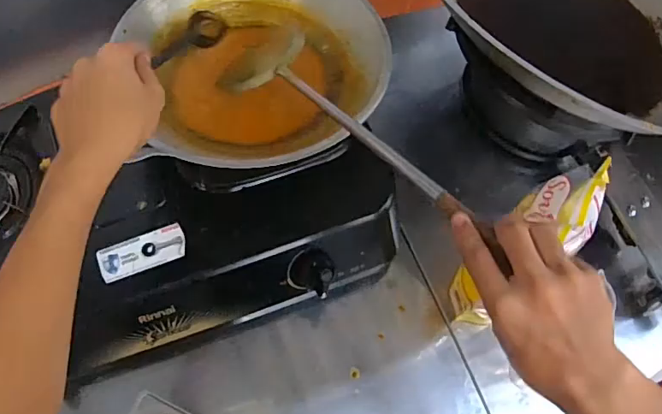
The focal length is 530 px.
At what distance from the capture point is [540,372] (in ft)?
0.969

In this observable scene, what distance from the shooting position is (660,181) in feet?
2.477

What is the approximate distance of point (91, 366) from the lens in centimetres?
53.4

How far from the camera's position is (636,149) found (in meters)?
0.738

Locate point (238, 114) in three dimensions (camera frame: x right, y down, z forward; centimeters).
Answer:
(-9.2, -9.3, 51.9)

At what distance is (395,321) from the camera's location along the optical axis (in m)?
0.615

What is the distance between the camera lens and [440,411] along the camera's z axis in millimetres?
568

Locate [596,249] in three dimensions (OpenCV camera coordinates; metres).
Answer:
(0.400, 0.058, 0.717)

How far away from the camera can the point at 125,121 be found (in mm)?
337

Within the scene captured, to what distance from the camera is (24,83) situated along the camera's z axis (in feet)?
2.377

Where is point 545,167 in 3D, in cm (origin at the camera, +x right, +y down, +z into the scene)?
(33.1, -6.3, 76.4)

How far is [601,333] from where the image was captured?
28.6 cm
